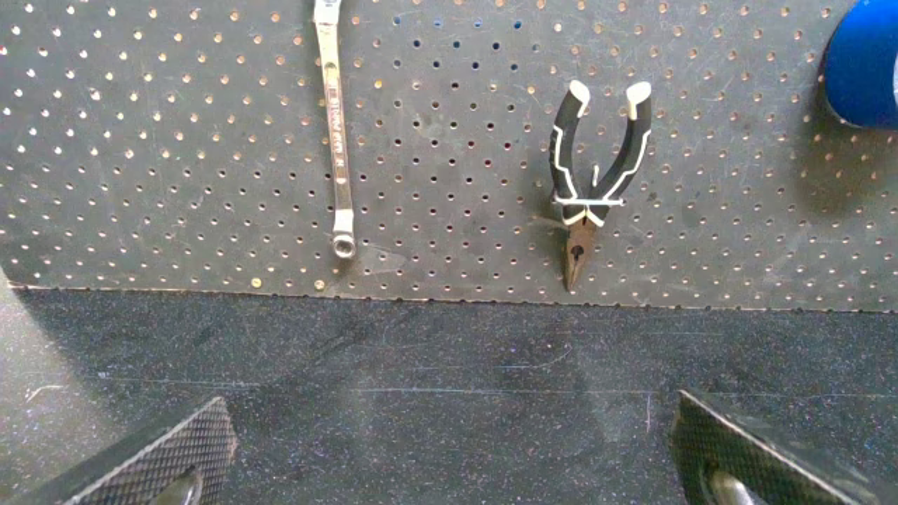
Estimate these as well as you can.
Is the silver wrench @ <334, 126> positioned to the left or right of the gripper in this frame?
Left
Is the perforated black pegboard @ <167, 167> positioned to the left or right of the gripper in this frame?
Left
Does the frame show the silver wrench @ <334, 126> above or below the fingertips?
Above
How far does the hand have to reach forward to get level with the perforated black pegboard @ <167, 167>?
Roughly 24.2 centimetres
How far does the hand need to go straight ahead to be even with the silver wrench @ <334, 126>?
Roughly 24.1 centimetres
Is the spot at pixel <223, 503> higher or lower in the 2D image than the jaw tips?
Lower
